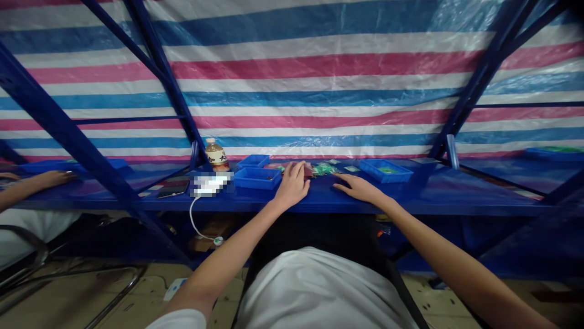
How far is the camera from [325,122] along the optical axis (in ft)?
2.246

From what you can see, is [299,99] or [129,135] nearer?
[299,99]

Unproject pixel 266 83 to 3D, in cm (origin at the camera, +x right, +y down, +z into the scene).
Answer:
(-10.1, -44.6, 58.7)

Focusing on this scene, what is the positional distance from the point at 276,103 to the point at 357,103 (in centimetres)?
35.2

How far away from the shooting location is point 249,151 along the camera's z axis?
75.8 centimetres

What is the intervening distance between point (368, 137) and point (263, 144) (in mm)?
534

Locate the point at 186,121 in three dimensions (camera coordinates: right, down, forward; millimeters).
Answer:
(-476, -262, 650)

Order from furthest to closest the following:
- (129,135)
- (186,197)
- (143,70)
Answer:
(129,135), (143,70), (186,197)

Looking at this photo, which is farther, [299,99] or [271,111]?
[271,111]

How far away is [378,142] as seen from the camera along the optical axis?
699 millimetres

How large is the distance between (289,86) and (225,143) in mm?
465

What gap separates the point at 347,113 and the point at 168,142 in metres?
0.923

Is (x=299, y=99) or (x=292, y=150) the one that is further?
(x=292, y=150)

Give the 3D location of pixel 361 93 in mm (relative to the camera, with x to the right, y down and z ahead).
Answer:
(282, -382, 575)

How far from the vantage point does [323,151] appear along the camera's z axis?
73.8cm

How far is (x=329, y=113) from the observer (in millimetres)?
648

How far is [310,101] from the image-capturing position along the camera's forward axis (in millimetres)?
615

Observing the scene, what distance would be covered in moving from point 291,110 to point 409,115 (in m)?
0.520

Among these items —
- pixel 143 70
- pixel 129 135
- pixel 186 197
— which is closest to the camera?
pixel 186 197

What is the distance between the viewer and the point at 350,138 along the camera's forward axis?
723mm

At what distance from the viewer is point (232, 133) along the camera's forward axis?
726mm

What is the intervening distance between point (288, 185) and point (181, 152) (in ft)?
2.423

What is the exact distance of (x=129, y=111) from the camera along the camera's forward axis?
67.8 centimetres
